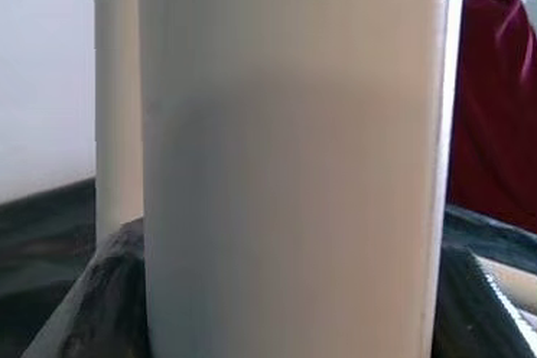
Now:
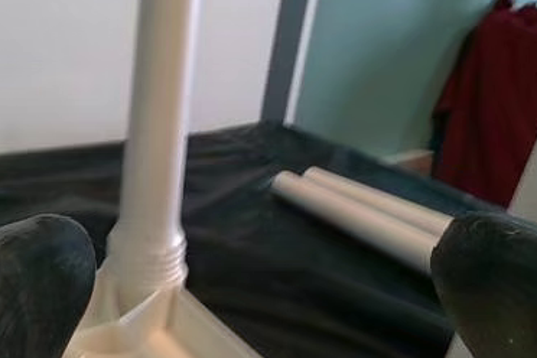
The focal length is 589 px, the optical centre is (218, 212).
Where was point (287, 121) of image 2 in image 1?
hidden
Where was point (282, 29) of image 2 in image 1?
hidden
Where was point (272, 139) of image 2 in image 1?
hidden
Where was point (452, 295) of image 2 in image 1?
on the gripper
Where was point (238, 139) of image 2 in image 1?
hidden
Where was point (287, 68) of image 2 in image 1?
hidden
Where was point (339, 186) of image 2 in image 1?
hidden
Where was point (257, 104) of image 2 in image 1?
hidden
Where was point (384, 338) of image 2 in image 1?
out of view
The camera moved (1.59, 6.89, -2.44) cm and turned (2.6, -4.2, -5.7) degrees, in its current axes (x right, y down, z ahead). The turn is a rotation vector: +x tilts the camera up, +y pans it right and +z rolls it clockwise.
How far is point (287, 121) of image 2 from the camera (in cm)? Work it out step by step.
Same point in image 1: hidden, so can't triangulate
Depth by eye ≈ 95.6 cm
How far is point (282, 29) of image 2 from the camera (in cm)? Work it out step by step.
Same point in image 1: hidden, so can't triangulate
Depth by eye ≈ 87.0 cm
